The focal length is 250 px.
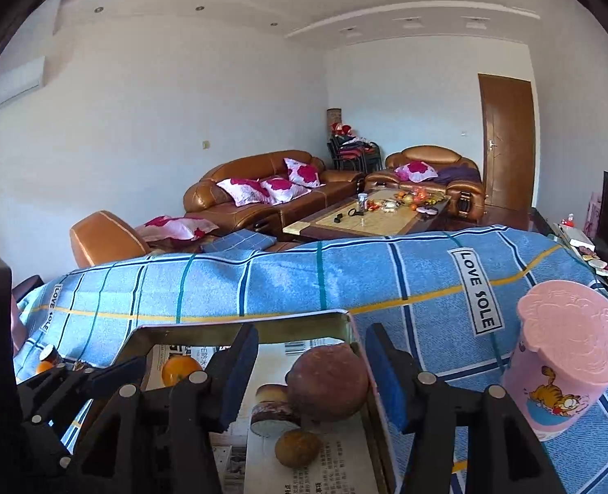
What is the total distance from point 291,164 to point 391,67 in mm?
2487

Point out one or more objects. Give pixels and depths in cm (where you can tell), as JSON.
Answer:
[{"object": "pink lidded cup", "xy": [564, 358]}, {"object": "reddish-brown fruit", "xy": [328, 384], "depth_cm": 11.1}, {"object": "small cake", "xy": [271, 407], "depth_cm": 12.5}, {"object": "small brown fruit", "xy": [298, 448], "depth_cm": 11.1}]

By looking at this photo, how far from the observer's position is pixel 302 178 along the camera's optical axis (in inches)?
112.81

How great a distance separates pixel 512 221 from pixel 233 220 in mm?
3430

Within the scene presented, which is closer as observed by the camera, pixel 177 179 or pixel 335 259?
pixel 335 259

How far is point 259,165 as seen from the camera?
2744 millimetres

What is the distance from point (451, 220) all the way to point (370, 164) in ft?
5.217

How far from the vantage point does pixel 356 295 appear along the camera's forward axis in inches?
8.98

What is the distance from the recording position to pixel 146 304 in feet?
0.830

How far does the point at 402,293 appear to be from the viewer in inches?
8.63

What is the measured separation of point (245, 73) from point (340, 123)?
1.972 meters

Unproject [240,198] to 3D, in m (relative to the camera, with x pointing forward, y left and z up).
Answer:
(2.103, 0.545, 0.427)

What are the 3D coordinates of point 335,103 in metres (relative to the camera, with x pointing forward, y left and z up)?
(3.921, -0.542, 2.557)

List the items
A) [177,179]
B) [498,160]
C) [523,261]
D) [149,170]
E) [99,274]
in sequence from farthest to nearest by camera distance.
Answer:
[498,160] → [177,179] → [149,170] → [99,274] → [523,261]

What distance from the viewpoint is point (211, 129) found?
2.446 metres

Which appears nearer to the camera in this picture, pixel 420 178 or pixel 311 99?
pixel 420 178

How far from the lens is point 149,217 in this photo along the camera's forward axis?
6.835 feet

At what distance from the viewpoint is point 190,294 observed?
0.251 m
